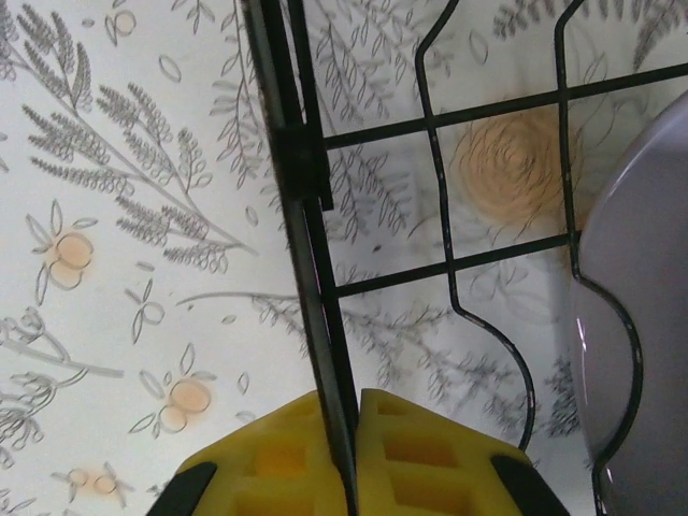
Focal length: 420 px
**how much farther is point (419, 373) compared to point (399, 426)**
About 0.067 meters.

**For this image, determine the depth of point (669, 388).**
About 0.128 meters.

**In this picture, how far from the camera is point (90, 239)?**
About 0.125 meters.

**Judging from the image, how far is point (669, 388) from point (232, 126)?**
About 0.155 meters.

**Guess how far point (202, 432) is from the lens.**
About 0.139 meters.

